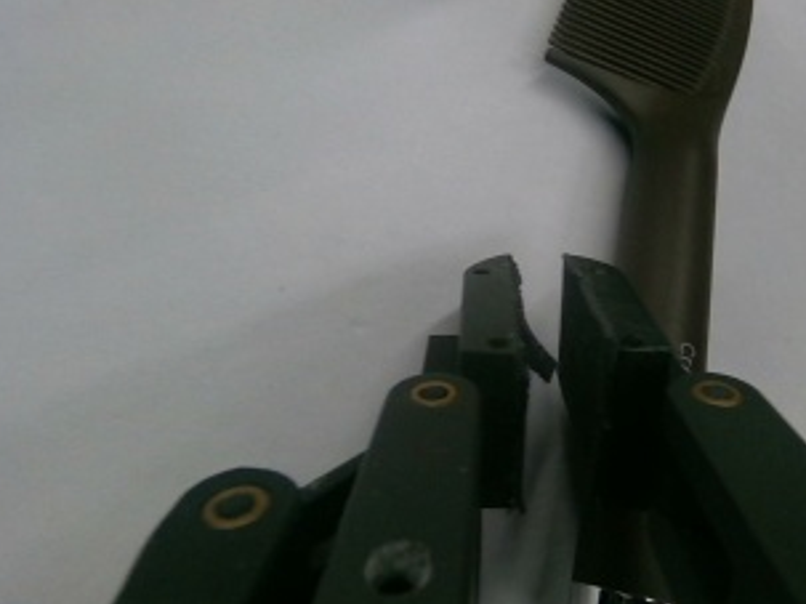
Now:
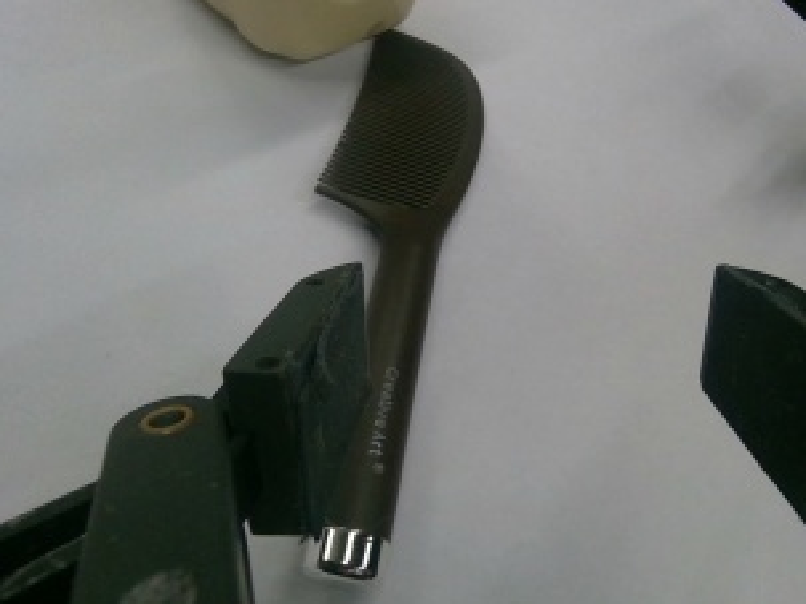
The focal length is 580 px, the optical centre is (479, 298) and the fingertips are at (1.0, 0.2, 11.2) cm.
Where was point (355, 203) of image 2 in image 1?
[598, 81]
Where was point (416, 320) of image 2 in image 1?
[698, 265]
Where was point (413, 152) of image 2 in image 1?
[669, 10]
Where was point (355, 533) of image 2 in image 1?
[635, 598]
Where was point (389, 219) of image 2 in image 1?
[647, 108]
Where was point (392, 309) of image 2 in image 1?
[667, 247]
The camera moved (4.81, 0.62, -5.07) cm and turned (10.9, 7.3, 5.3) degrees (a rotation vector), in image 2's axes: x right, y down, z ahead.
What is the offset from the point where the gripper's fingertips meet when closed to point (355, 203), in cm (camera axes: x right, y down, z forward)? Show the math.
In image 1: (598, 81)
Lens distortion: small
Without the rotation = (598, 81) rotated by (-10.9, -7.3, -5.3) degrees = (504, 196)
Parallax in x = 504 - 355 = 149 px
Pixels from centre = 504 - 479 = 25 px
Depth = (focal length * move right - pixels from centre * move ahead) / parallax = (580 * 4.81 - 25 * (-5.07)) / 149 = (2789.8 - (-126.75)) / 149 = 2916.55 / 149 = 19.6 cm
Right of the camera = (x - centre x) * depth / focal length = (355 - 479) * 19.6 / 580 = -4.2 cm
Down from the camera = (y - centre y) * depth / focal length = (203 - 298) * 19.6 / 580 = -3.2 cm
From the fingertips = (right, down, depth) - fingertips = (-4.2, -3.2, 19.6) - (1.0, 0.2, 11.2) = (-5.2, -3.4, 8.4) cm
Is that point where the fingertips would close? no
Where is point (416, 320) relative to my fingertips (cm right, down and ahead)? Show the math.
In image 1: (698, 265)
Lens distortion: small
Without the rotation = (698, 265) rotated by (-10.9, -7.3, -5.3) degrees = (619, 359)
Parallax in x = 619 - 416 = 203 px
Pixels from centre = 619 - 479 = 140 px
Depth = (focal length * move right - pixels from centre * move ahead) / parallax = (580 * 4.81 - 140 * (-5.07)) / 203 = (2789.8 - (-709.8)) / 203 = 3499.6 / 203 = 17.2 cm
Right of the camera = (x - centre x) * depth / focal length = (416 - 479) * 17.2 / 580 = -1.9 cm
Down from the camera = (y - centre y) * depth / focal length = (320 - 298) * 17.2 / 580 = 0.7 cm
From the fingertips = (right, down, depth) - fingertips = (-1.9, 0.7, 17.2) - (1.0, 0.2, 11.2) = (-2.9, 0.5, 6.0) cm
Is that point where the fingertips would close? no
